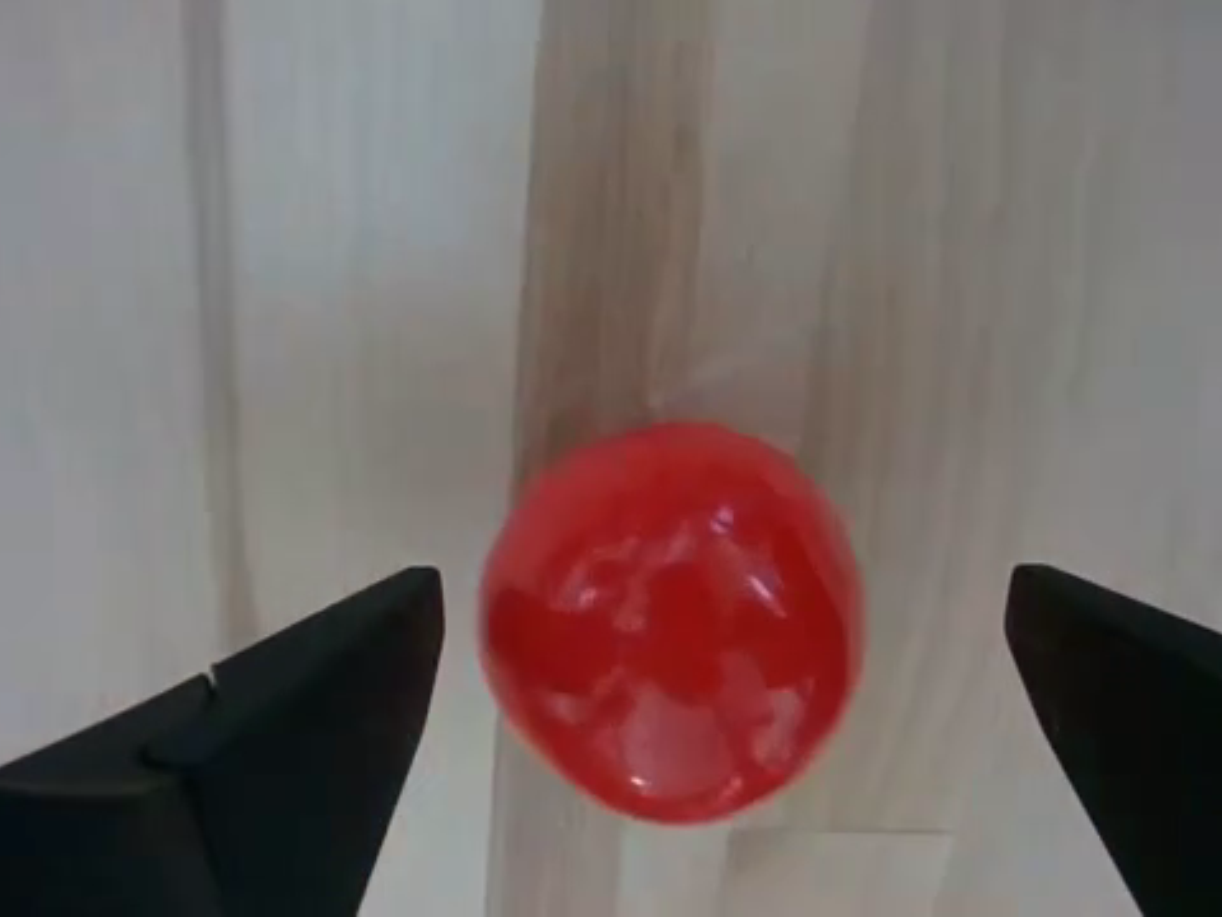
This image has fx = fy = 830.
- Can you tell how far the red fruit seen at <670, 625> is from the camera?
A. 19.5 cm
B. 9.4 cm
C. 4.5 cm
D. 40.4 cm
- B. 9.4 cm
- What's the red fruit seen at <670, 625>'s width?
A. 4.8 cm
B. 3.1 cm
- A. 4.8 cm
